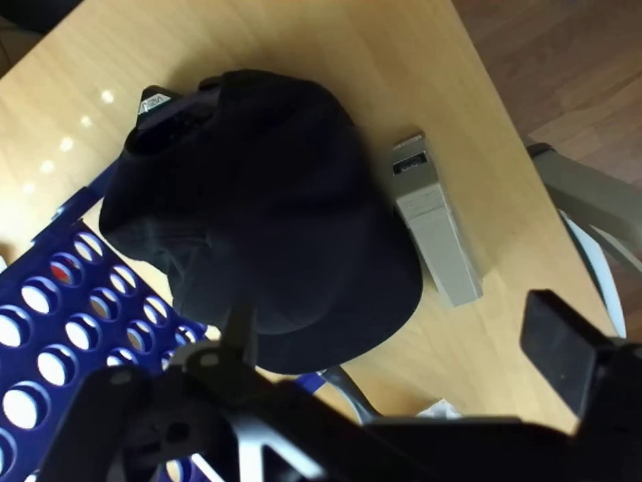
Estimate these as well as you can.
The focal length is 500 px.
**Question:** Judging by the image, how wide do you think the dark hat is in cm? Answer in JSON.
**Answer:** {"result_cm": 16.8}

**Question:** wondering how long the dark hat is
I need it in cm. Answer in JSON.
**Answer:** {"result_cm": 27.5}

**Question:** For the dark hat and the table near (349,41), which is farther from the camera? Answer in JSON.
**Answer:** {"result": "table"}

